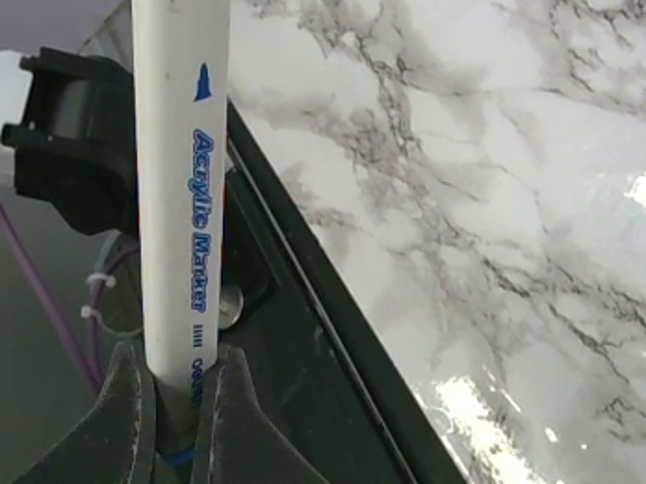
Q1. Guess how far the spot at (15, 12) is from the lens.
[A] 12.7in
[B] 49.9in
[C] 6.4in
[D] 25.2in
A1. D

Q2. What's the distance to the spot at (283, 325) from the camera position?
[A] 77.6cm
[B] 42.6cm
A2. B

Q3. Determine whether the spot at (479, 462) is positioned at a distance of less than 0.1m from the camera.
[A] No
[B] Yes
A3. A

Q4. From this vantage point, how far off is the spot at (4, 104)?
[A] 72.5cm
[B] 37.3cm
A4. B

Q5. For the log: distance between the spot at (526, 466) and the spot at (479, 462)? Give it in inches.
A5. 0.8in.

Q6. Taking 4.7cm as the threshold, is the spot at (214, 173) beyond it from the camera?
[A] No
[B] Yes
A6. B

